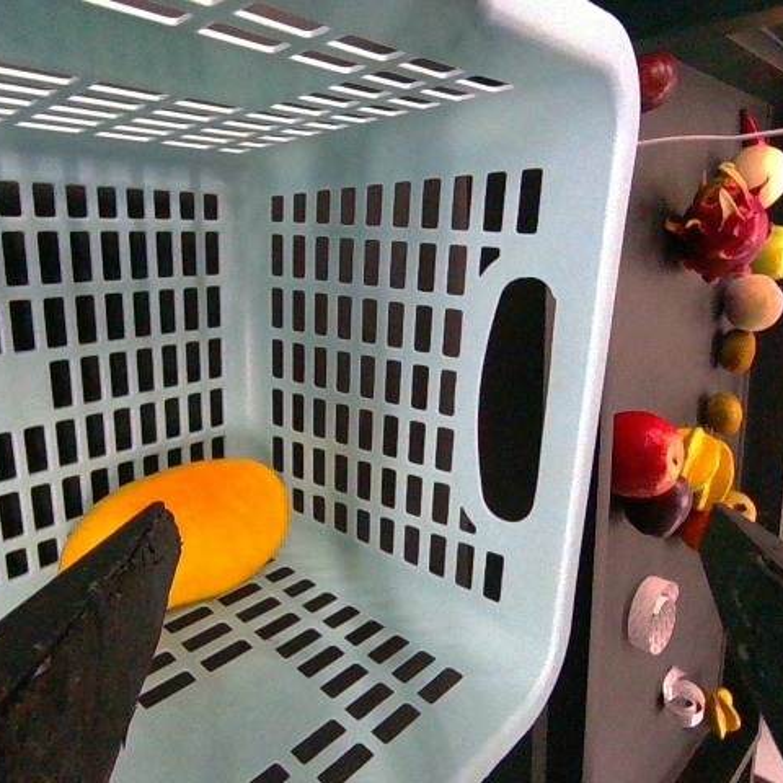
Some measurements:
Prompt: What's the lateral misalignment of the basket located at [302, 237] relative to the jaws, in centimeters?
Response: 4 to the left

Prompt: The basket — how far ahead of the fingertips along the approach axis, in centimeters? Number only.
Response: 25

